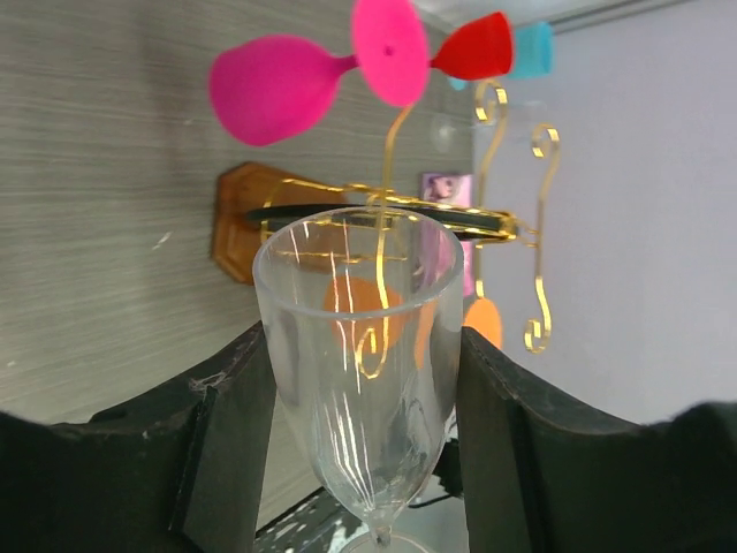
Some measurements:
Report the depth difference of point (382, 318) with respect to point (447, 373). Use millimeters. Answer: -21 mm
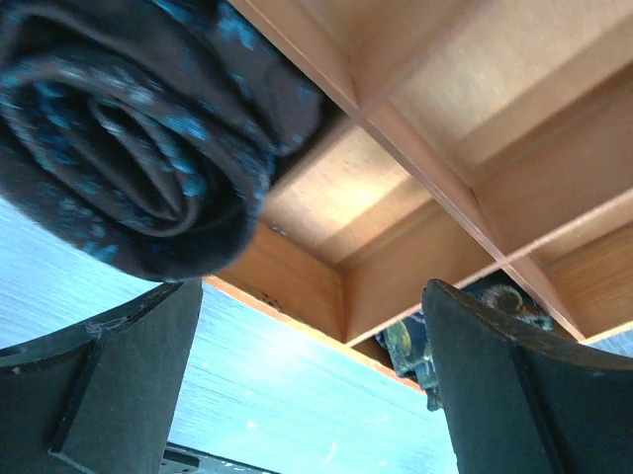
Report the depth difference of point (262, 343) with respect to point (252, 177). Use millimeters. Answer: 174 mm
